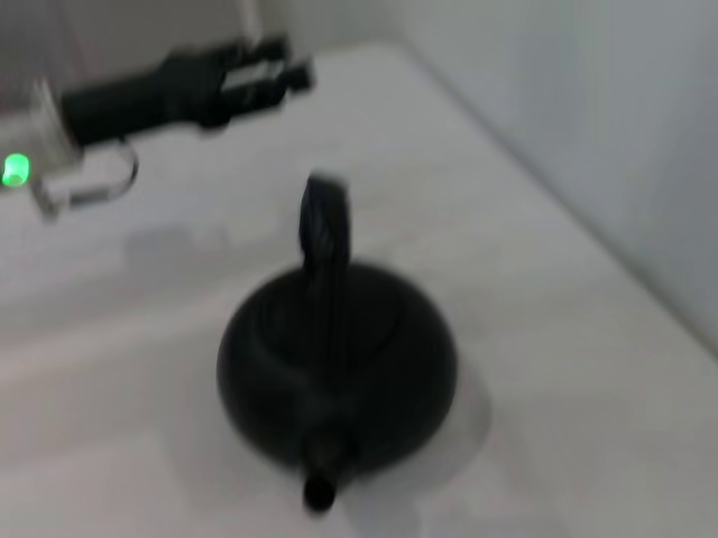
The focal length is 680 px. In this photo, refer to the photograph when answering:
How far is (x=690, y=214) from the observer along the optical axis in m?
0.401

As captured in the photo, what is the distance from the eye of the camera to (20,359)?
43.2cm

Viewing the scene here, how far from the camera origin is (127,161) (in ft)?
1.939

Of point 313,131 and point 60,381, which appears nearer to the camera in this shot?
point 60,381

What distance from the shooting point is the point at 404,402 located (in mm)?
319

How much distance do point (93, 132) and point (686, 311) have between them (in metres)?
0.367

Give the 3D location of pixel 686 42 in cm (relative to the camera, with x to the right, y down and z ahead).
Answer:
(17.1, -12.3, 36.7)

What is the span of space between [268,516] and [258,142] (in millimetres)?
354

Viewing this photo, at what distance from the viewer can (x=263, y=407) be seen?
0.323 meters

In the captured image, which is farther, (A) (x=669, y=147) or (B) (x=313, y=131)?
(B) (x=313, y=131)

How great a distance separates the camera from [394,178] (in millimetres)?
545

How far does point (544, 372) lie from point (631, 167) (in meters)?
0.148

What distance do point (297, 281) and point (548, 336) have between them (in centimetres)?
15.9

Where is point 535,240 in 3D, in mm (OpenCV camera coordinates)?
(119, -21, 478)

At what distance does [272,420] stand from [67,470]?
0.131 meters

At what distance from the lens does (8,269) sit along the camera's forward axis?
497 mm

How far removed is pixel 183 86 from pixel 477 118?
305 mm

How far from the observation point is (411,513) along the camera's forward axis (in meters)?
0.332

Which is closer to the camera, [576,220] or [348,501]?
[348,501]

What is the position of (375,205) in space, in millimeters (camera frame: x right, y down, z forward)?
(7, -50, 520)

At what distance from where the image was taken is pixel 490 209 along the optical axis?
1.663ft
